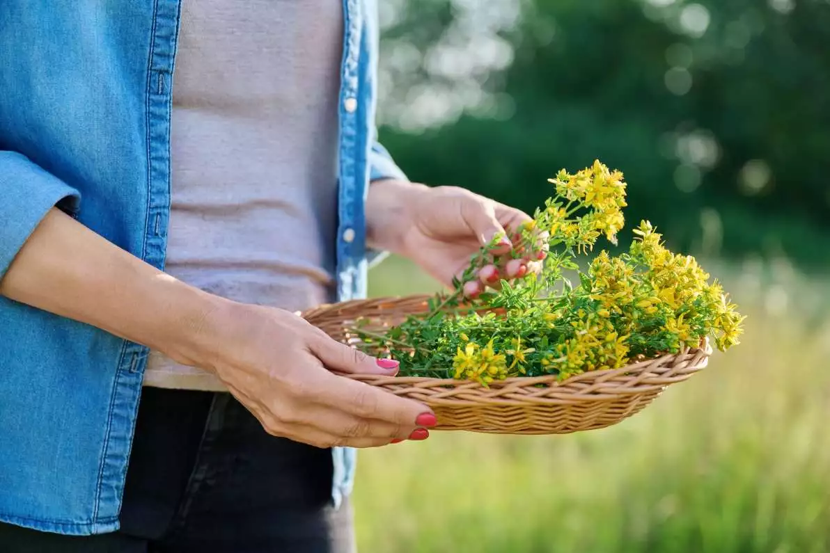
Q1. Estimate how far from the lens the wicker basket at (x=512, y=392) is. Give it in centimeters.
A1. Approximately 102.1 cm

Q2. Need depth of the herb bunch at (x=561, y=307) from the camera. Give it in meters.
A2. Approximately 1.143 m

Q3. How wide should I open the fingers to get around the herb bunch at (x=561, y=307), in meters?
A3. Approximately 0.155 m

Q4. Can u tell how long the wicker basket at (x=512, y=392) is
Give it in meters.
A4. Approximately 0.300 m

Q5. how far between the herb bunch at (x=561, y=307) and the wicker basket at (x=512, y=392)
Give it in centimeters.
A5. Approximately 14.4 cm

